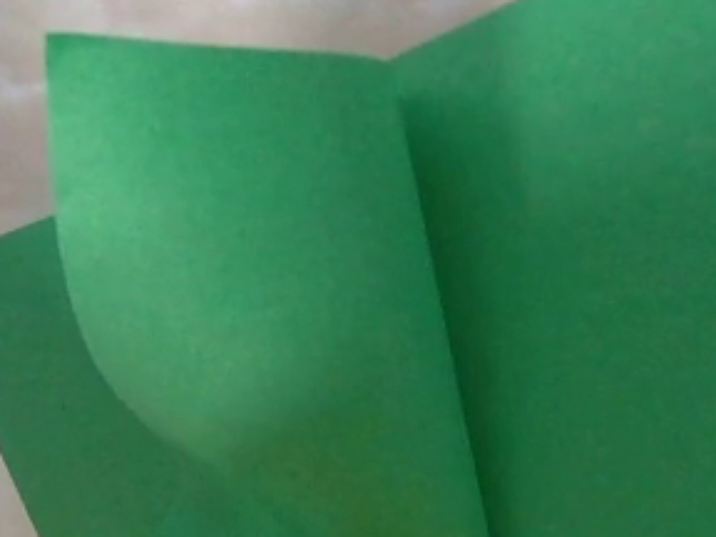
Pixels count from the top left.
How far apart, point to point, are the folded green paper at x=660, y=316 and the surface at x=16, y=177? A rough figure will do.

They're about 8 cm apart.

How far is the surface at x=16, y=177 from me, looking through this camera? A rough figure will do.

That's 11 cm.

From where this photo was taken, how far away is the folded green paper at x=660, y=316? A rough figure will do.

7 cm from the camera.

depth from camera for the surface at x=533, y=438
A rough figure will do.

The surface at x=533, y=438 sits about 8 cm away.

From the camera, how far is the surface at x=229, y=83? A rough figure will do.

Somewhere near 7 cm.

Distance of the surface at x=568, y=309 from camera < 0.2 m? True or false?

True

